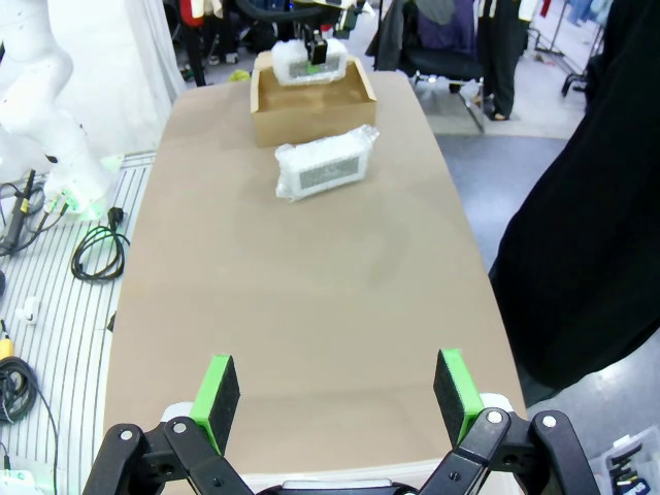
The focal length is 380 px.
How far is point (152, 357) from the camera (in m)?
0.49
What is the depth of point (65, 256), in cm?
76.0
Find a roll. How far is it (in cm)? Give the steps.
Pixel: (322, 163)
Edge pixels: (280, 175), (370, 152)
Span in the image = √((370 - 280)² + (175 - 152)²) = 93 px
Actual span ≈ 15.9 cm
Depth = focal length × actual span / span in the image = 380 × 15.9 / 93 = 65.0 cm
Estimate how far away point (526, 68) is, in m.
2.77
